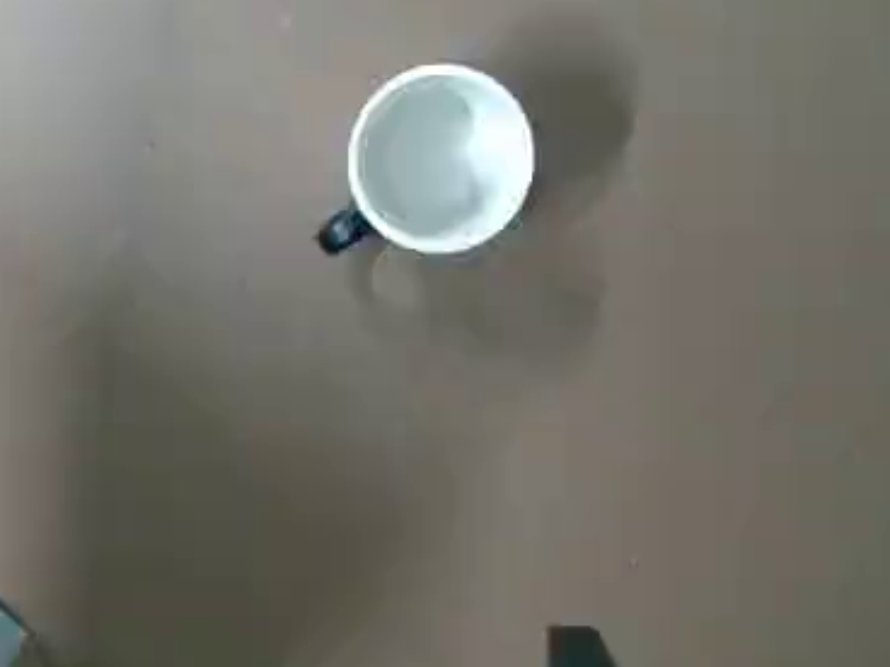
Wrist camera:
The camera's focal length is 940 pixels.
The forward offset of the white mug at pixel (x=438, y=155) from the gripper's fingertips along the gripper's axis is 0.419 m.
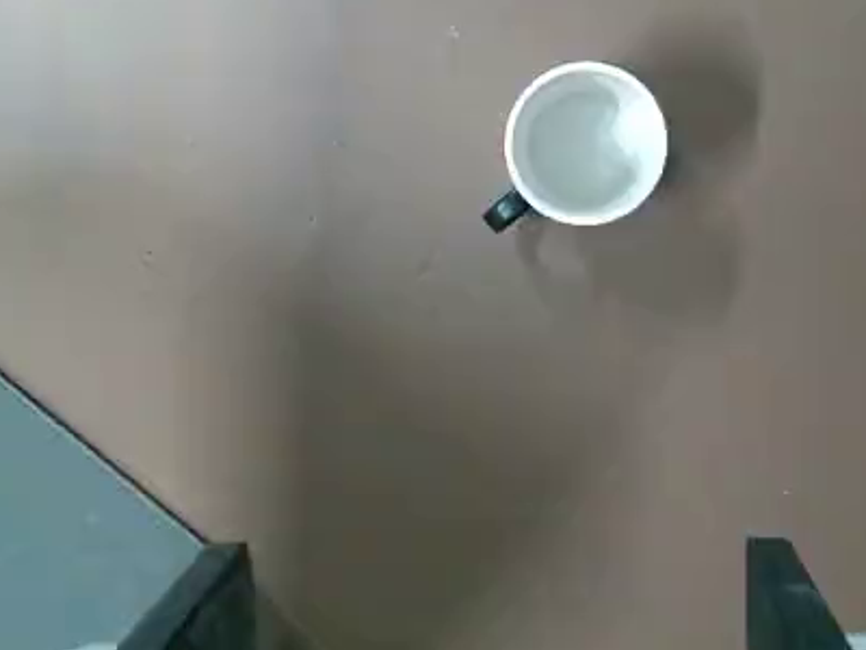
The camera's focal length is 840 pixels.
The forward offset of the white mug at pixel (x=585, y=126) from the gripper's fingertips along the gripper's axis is 0.428 m.
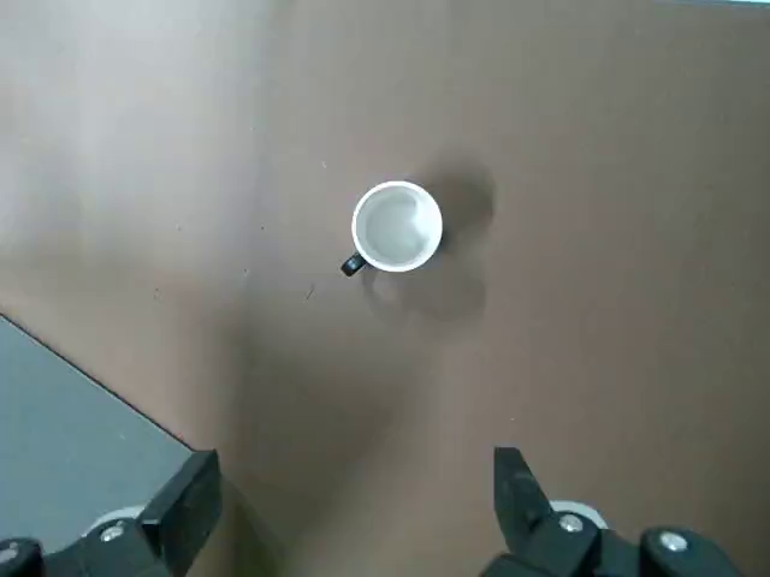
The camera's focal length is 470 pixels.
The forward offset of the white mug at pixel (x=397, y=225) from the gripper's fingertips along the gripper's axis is 0.428 m.
